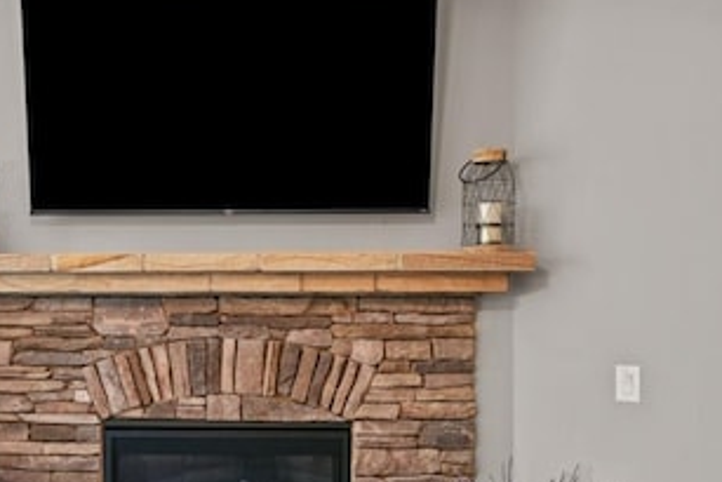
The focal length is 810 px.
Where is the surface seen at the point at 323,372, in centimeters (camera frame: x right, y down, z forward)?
(-13, 45, 275)

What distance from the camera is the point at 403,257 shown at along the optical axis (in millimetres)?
2646

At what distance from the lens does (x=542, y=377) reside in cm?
282

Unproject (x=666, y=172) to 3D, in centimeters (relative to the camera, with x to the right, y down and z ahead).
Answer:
(91, -19, 265)

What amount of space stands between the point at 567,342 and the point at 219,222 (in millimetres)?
1230

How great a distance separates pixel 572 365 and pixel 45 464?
5.91ft

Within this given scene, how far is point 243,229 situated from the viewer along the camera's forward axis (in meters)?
2.80

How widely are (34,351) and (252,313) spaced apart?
2.52 ft

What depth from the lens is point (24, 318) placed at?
2.64m

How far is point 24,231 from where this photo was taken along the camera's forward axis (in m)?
2.70

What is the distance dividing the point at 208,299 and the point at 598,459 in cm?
138

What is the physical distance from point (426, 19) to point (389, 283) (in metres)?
0.86

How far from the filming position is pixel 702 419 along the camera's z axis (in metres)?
2.52

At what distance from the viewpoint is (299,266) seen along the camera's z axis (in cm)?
261

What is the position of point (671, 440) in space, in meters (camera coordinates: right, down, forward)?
(0.92, 0.61, 2.56)

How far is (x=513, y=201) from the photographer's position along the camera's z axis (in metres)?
2.90

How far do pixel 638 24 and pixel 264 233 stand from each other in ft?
4.40

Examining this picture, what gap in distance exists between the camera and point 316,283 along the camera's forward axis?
2664mm
